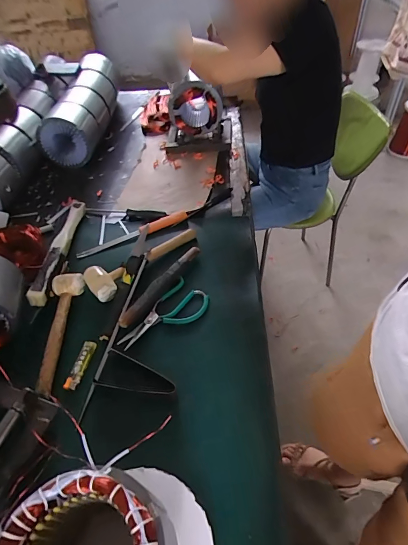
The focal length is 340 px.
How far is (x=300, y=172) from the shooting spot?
1224 mm

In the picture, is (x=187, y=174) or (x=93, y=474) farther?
(x=187, y=174)

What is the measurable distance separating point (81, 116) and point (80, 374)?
0.894 metres

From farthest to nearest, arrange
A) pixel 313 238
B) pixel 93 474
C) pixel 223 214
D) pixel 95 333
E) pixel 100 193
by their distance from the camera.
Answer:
pixel 313 238, pixel 100 193, pixel 223 214, pixel 95 333, pixel 93 474

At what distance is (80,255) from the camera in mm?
784

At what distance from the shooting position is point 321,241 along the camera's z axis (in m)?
2.014

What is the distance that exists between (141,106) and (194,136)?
1.619 ft

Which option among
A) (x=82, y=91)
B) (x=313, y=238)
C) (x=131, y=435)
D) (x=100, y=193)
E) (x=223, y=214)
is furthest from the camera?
(x=313, y=238)

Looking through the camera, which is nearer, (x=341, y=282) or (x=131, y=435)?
(x=131, y=435)

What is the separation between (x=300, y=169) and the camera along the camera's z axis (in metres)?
1.208

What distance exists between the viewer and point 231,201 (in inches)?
35.41

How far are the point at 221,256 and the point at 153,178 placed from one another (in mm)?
419

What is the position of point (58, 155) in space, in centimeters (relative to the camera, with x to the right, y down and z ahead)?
(-46.6, -37.3, 107.7)

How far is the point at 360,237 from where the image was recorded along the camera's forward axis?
2140mm

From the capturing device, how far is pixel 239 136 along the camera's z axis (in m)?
1.177

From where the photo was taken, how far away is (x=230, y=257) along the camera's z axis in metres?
0.770

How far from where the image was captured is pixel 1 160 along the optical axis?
0.884m

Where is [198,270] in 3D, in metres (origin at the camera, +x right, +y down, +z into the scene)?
(-0.011, -0.005, 0.742)

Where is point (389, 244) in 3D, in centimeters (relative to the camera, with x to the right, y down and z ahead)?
(95.9, -14.6, 174.2)

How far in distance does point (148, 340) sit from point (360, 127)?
112.3cm

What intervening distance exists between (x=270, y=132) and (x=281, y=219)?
317mm

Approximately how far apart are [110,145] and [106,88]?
228 millimetres
